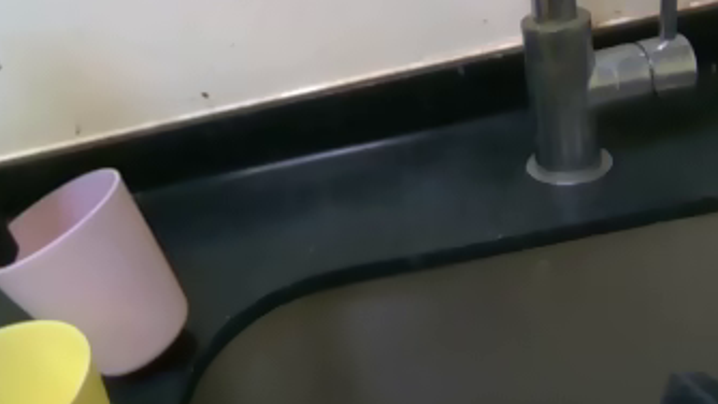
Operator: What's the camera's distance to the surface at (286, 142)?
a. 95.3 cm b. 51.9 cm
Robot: b. 51.9 cm
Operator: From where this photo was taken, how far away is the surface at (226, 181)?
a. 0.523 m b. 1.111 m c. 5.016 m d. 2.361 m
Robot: a. 0.523 m
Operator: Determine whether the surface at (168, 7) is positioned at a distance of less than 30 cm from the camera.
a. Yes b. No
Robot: b. No
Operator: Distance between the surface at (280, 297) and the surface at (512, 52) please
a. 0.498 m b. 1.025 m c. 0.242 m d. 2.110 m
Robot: c. 0.242 m
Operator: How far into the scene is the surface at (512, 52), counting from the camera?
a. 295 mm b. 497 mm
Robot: b. 497 mm
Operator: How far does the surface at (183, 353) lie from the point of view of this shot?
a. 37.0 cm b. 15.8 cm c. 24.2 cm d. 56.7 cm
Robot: a. 37.0 cm
